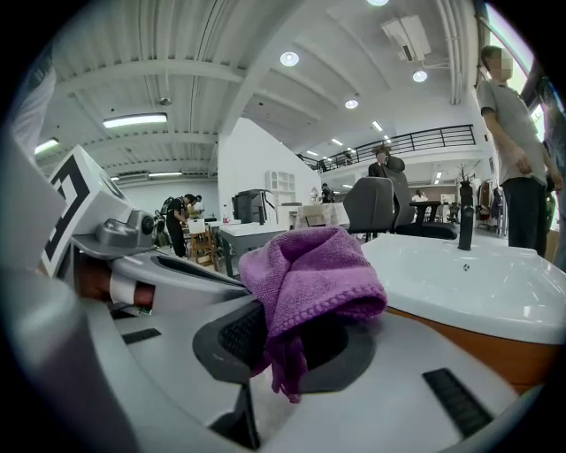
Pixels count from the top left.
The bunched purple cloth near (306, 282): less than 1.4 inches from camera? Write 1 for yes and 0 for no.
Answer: 0
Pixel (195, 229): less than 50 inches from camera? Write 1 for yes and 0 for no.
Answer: 0
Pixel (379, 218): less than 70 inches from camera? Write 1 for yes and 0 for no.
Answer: 1
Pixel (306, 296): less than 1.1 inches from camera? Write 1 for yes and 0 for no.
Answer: 0
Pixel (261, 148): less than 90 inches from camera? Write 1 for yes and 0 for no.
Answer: 0
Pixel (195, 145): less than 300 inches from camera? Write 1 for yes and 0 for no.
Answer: 1
